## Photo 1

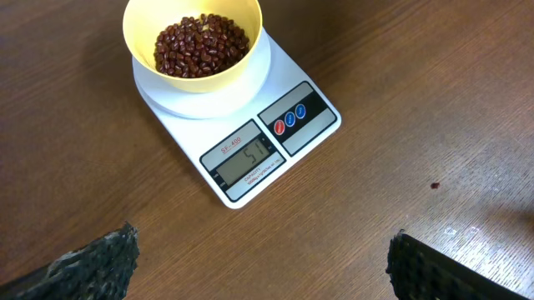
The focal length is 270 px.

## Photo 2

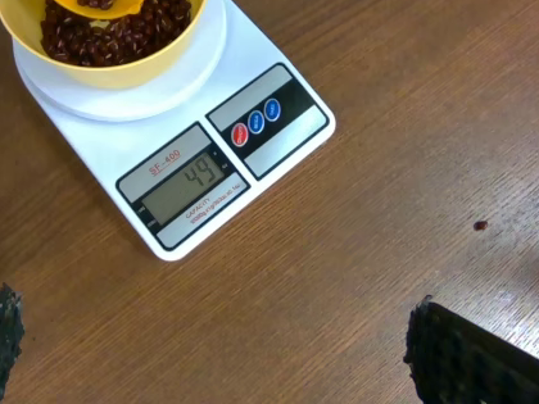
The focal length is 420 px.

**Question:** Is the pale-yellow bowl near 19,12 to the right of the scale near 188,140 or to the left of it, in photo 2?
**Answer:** left

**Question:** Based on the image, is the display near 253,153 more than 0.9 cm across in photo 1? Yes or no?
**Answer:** yes

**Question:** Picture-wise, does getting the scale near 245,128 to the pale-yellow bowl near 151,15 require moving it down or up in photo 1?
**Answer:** up

